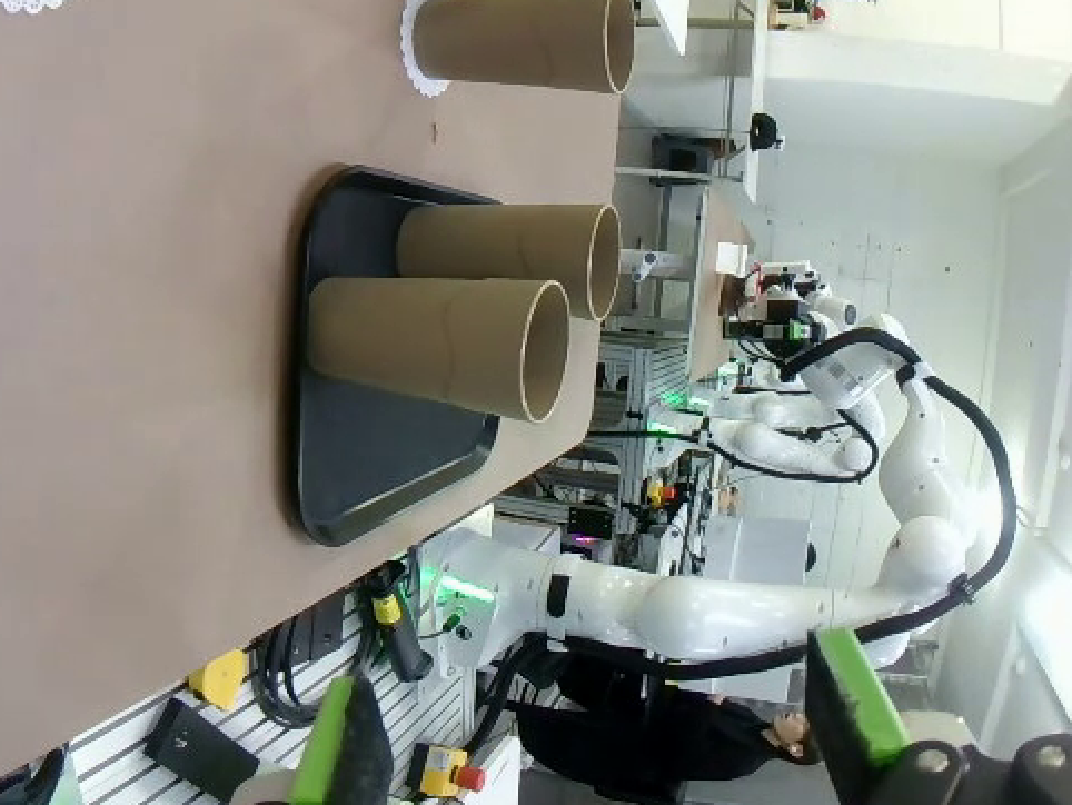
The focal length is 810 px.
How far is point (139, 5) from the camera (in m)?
0.314
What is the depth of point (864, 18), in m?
3.875
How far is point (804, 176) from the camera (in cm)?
468.2
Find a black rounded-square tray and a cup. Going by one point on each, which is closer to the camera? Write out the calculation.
Black rounded-square tray: at (372, 450), depth ≈ 63.6 cm
Cup: at (566, 243), depth ≈ 54.8 cm
Depths: 54.8 < 63.6
Closer to the camera: cup
